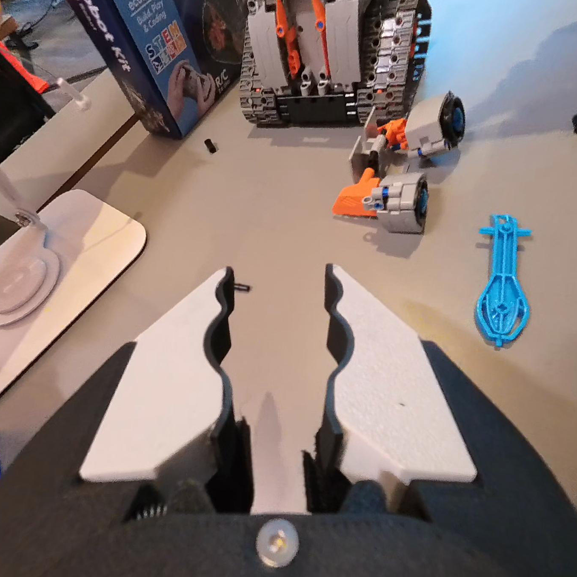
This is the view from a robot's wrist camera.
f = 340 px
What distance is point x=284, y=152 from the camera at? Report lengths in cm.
34.0 cm
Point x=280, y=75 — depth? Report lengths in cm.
30.5 cm
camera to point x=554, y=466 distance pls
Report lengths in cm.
16.4 cm
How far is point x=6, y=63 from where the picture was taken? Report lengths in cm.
112.3 cm
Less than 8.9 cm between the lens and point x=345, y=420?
Yep
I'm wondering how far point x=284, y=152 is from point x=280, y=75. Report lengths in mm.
62 mm
